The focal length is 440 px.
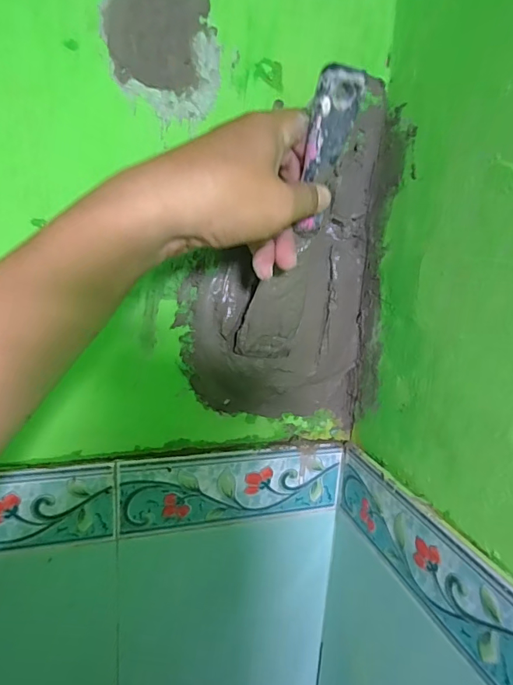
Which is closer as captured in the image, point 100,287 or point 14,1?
point 100,287

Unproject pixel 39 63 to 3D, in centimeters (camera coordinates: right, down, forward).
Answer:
(-13.9, -17.8, 28.3)

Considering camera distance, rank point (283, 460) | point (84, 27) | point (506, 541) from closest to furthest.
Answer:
point (506, 541)
point (84, 27)
point (283, 460)

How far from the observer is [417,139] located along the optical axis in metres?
0.320

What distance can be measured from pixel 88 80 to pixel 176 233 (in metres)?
0.163

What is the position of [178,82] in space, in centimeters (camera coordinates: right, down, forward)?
(-5.4, -18.1, 31.0)

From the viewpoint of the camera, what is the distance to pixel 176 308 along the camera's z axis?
1.137 feet

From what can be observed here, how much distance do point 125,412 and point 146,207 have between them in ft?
0.650

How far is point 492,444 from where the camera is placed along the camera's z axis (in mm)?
262

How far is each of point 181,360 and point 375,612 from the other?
263 mm

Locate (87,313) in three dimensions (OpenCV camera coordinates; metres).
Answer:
(-0.078, -0.013, 0.205)

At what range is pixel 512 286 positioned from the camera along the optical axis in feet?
0.811

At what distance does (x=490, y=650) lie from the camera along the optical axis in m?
0.259

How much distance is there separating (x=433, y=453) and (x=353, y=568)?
0.159 m

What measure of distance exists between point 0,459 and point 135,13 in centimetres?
32.3

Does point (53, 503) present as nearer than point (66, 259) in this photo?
No

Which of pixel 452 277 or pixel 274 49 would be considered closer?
pixel 452 277

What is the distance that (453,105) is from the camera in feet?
0.935

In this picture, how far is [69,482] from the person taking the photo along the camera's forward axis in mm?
344

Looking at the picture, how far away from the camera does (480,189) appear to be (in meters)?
0.266

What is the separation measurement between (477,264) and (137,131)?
0.794 ft

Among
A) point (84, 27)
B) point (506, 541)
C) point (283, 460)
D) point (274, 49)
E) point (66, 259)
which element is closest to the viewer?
point (66, 259)

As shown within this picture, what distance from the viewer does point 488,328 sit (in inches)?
10.38
